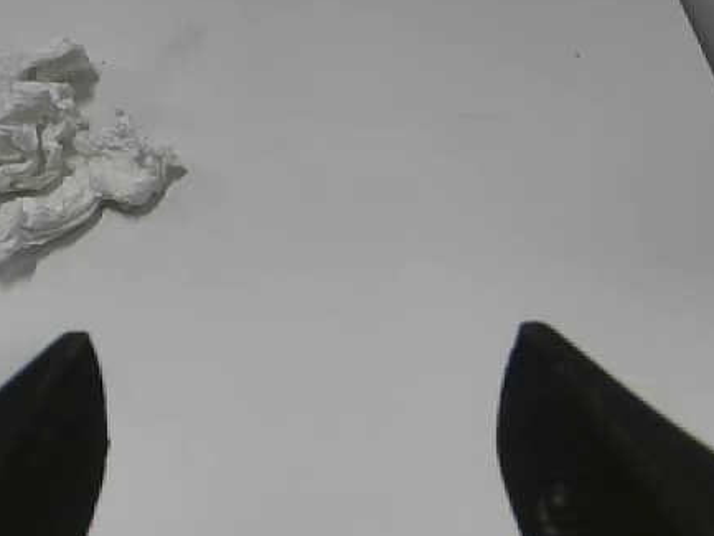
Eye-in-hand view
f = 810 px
Q1. Work out which of point [671, 73] and point [305, 413] is closer to the camera.
A1. point [305, 413]

Q2. Work out which of point [686, 96] and point [492, 446] is closer to the camera.
A2. point [492, 446]

Q3. Work out which of point [86, 500] and point [619, 150] is closer to the camera.
A3. point [86, 500]

Q4. Depth estimate for point [266, 517], please. Report lengths in inches.
A4. about 12.5 inches

Q5. How far apart are point [492, 446] and point [305, 413] in real space, point to point, in inches?
A5. about 3.1 inches

Q6. Measure point [619, 150] to point [686, 96], straight line. Report lengths in inches.
A6. about 3.2 inches

